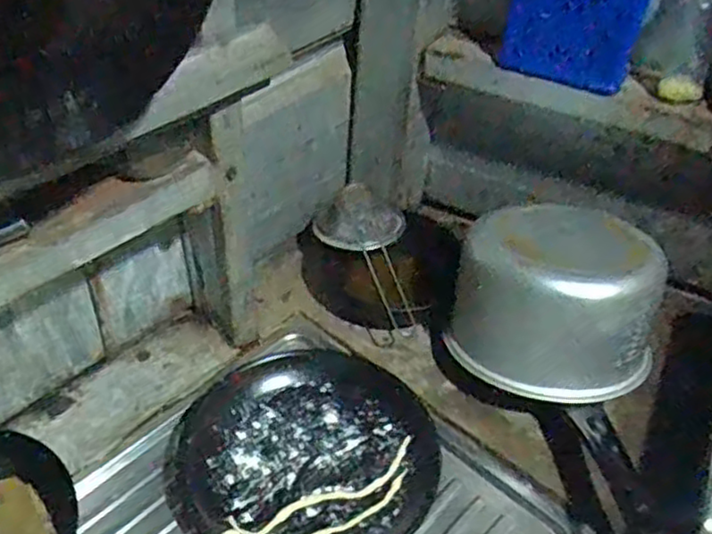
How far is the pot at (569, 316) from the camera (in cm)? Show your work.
Opposite edges: (451, 306), (661, 306)
Physical size ≈ 23.6 cm
Size in pixels = 661 − 451 = 210 px
Focal length ≈ 710 px
Depth = focal length × physical size ÷ size in pixels = 710 × 23.6 ÷ 210 = 79.8 cm
